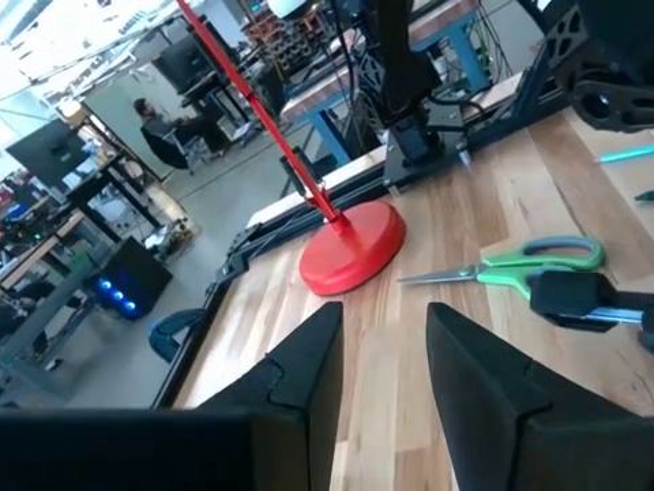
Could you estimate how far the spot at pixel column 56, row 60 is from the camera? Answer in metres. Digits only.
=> 4.92
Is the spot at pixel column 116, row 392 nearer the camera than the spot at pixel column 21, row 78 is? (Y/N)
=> Y
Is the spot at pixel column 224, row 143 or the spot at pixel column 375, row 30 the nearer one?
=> spot at pixel column 375, row 30
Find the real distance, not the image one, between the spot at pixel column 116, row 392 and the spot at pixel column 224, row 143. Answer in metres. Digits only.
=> 3.85
